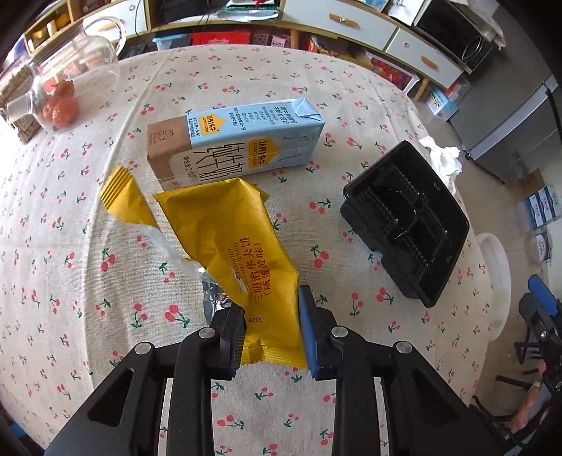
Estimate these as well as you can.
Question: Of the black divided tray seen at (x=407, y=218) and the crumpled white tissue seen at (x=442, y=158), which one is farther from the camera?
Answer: The crumpled white tissue.

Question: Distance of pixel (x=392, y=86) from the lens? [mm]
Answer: Roughly 273 mm.

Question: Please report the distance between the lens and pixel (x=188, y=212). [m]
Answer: Roughly 0.104 m.

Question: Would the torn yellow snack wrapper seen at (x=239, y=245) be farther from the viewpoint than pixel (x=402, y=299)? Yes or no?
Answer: No.

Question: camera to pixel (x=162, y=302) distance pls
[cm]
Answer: Roughly 12.5 cm.

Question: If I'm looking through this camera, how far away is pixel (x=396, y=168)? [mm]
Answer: Roughly 193 mm.

